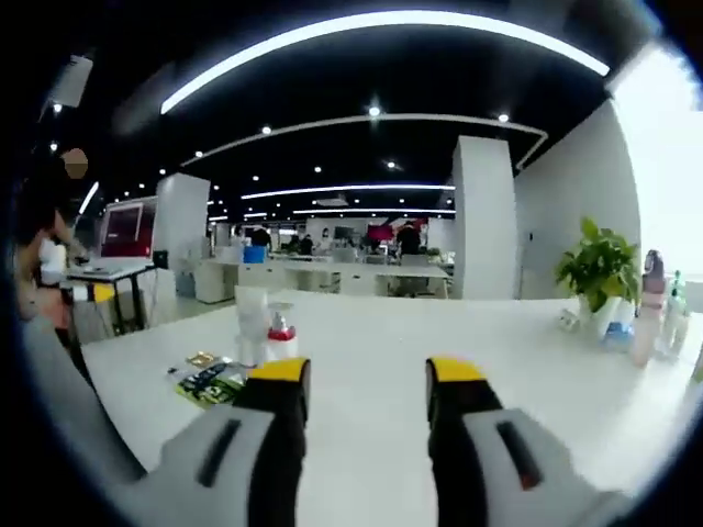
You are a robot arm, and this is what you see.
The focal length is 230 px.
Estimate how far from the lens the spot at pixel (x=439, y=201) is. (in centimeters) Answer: 494.8 cm
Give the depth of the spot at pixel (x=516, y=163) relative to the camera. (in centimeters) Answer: 283.7 cm
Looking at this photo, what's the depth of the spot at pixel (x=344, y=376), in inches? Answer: 15.9 in
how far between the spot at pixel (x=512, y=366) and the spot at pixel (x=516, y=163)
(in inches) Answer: 144.6 in
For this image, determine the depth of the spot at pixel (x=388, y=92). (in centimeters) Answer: 199.5 cm
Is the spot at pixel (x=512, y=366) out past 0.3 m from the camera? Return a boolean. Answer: true
